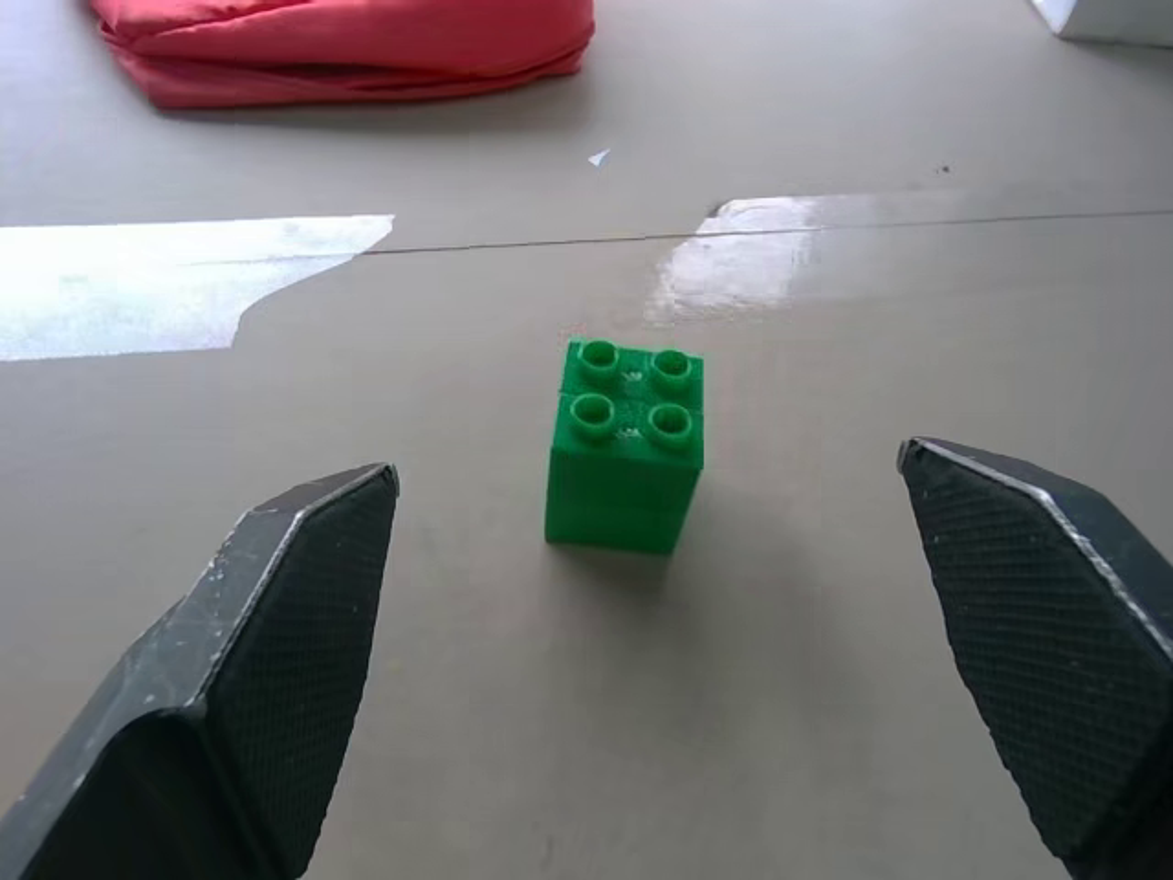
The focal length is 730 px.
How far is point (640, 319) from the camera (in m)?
0.216
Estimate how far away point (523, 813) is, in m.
0.128
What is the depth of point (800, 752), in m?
0.135
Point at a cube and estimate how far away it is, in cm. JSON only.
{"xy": [624, 457], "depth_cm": 13.9}
